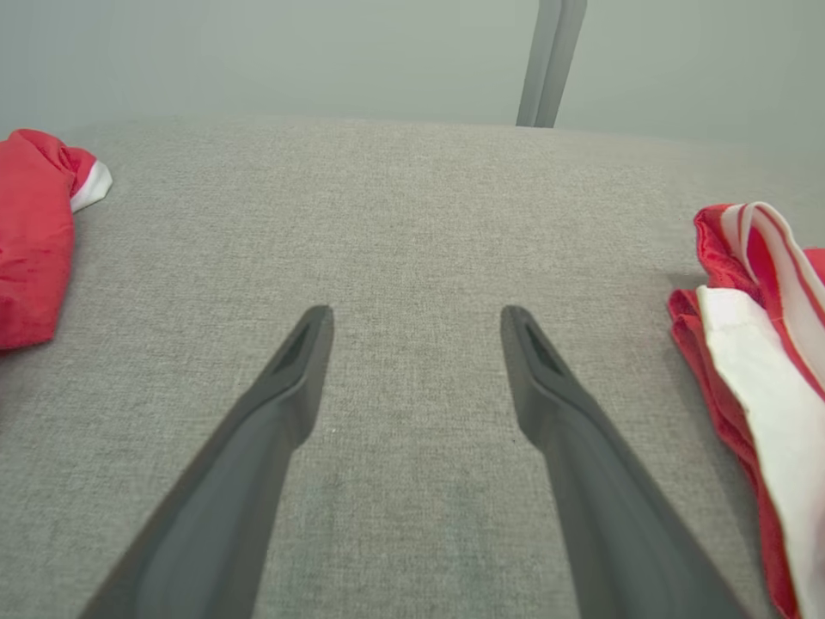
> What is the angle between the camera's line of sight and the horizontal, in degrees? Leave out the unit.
48
